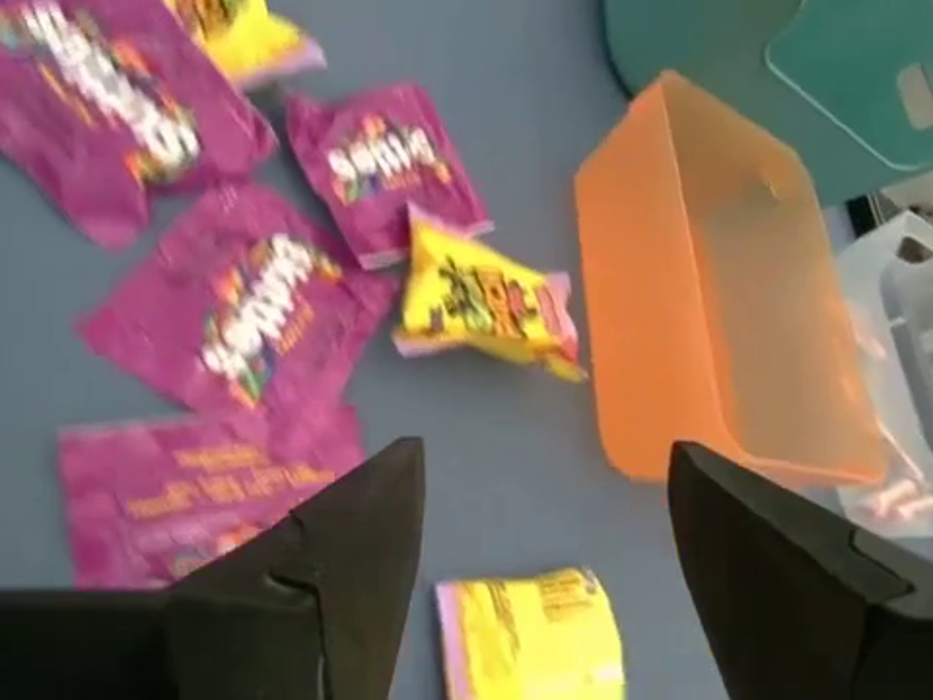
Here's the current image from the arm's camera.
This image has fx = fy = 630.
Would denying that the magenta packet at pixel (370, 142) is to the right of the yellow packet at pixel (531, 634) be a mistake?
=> No
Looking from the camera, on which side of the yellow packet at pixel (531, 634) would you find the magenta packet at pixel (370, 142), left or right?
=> Left
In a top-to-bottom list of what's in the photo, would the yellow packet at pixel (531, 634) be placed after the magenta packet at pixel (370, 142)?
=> Yes
